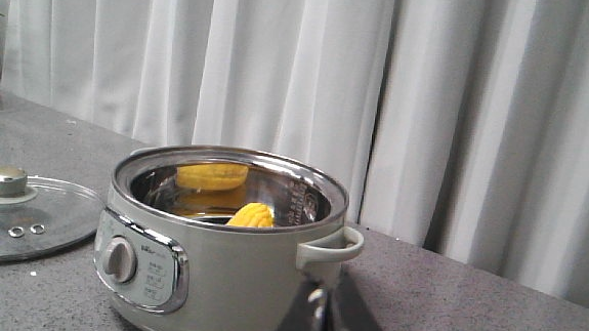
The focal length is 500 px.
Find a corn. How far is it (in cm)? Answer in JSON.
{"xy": [206, 175], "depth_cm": 61.4}
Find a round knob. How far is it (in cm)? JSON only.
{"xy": [119, 256], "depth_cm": 43.3}
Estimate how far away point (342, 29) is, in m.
0.752
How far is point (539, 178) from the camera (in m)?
0.715
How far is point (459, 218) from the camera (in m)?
0.746
